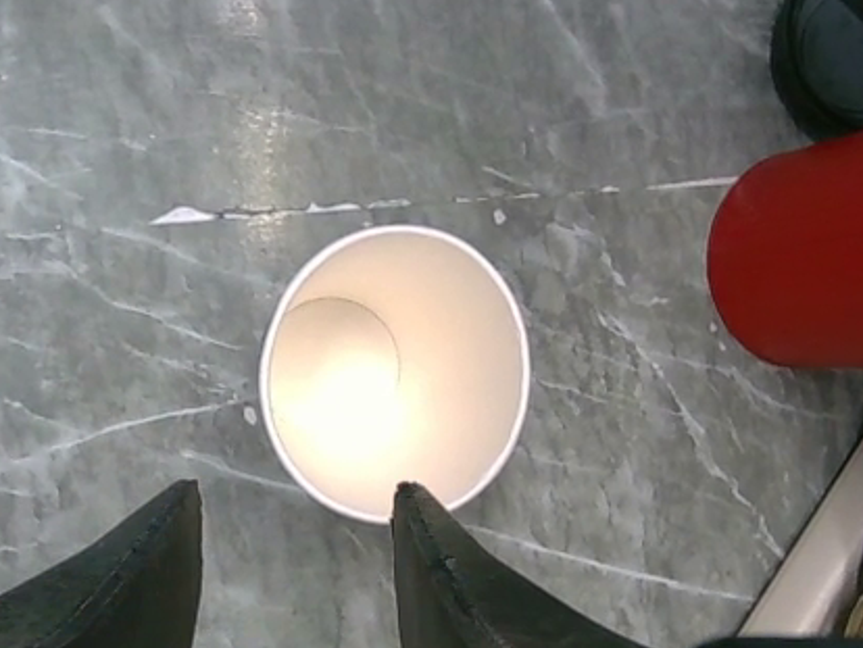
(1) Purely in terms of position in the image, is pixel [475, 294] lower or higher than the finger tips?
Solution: Pixel [475, 294] is higher in the image.
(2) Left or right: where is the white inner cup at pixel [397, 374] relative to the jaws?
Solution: It's right for the white inner cup at pixel [397, 374].
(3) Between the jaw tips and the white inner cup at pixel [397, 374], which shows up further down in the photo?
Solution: The jaw tips are further down in the photo.
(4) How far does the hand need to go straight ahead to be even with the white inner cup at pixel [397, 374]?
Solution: I'd say 156 millimeters.
